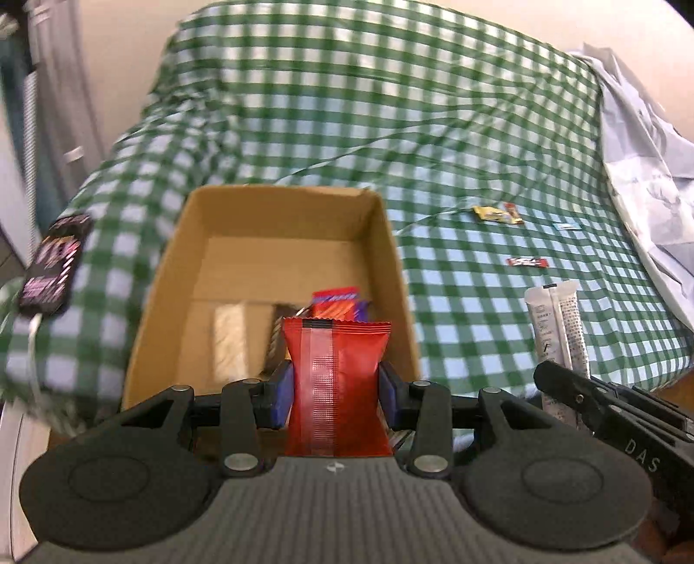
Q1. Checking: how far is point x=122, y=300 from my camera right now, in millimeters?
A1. Point x=122, y=300 sits about 320 mm away.

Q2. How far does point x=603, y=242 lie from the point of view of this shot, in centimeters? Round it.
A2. Maybe 69 cm.

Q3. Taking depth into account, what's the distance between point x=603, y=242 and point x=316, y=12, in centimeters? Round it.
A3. Close to 96 cm.

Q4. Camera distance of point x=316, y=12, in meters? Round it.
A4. Approximately 0.52 m.

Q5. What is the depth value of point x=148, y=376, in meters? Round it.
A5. Roughly 0.29 m.

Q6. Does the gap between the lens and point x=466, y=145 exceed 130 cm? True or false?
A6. false

